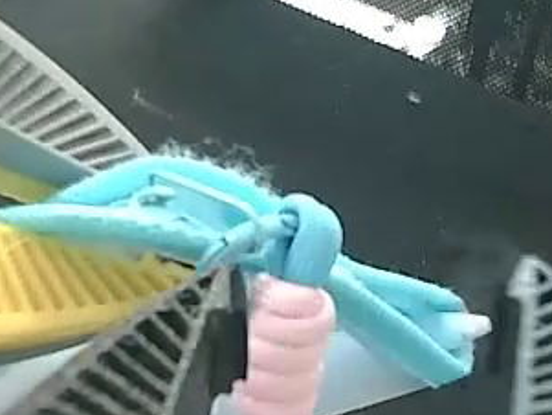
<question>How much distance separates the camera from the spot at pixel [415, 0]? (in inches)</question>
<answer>23.4in</answer>
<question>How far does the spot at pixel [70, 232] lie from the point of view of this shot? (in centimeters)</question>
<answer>14.8cm</answer>
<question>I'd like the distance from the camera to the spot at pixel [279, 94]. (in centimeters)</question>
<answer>51.2cm</answer>
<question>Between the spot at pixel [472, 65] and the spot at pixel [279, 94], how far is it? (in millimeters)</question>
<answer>167mm</answer>
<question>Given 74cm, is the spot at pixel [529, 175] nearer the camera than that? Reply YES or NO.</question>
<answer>YES</answer>
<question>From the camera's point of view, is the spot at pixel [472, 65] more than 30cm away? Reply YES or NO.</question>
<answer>YES</answer>
